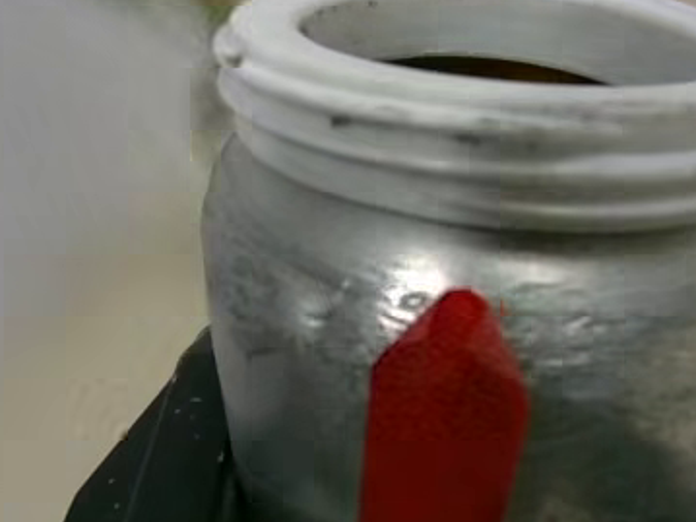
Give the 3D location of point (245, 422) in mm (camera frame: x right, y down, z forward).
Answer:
(-8, 13, 61)

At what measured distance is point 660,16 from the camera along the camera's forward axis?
0.07 meters

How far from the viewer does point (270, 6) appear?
0.07m

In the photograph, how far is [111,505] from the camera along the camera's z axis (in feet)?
0.21

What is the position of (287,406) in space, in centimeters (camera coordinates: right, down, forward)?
(-0.4, 1.1, 5.7)

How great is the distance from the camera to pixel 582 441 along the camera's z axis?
53 millimetres

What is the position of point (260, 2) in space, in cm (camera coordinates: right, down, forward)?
(-0.7, -2.2, 6.6)

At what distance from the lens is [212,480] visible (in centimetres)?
6.3

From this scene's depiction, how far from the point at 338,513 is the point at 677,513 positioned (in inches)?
1.02

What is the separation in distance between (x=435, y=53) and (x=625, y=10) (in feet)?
0.06

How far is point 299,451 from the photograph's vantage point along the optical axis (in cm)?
5.7

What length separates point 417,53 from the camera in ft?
0.24

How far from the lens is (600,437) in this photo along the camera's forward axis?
0.05 meters

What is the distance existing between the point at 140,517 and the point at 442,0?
0.172 ft

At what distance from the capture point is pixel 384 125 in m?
0.05

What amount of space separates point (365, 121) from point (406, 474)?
0.03 meters

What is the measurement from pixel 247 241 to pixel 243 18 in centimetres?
2.0
